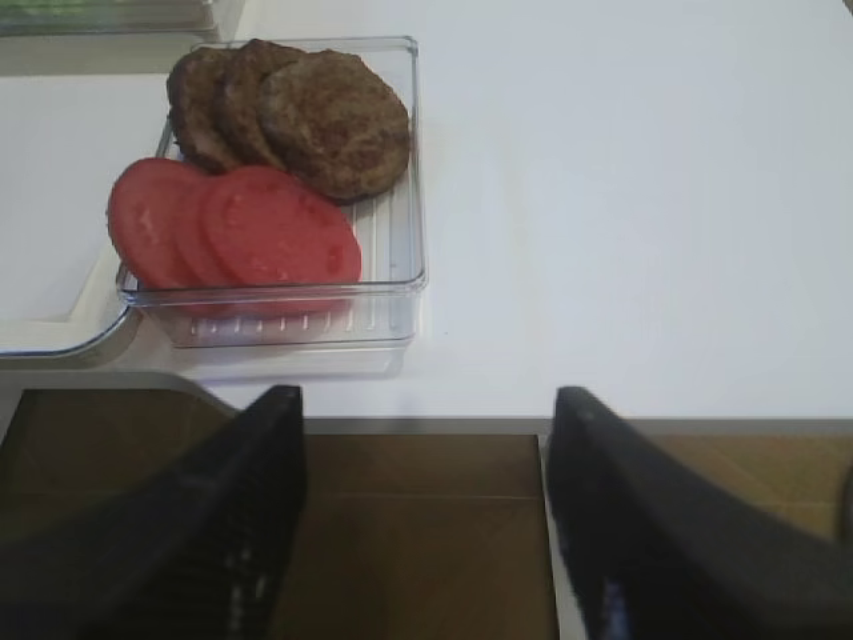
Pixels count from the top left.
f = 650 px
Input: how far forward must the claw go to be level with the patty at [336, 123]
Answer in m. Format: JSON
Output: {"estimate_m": 0.264}
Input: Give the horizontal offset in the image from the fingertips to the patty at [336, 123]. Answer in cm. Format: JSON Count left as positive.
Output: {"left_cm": 4.9}
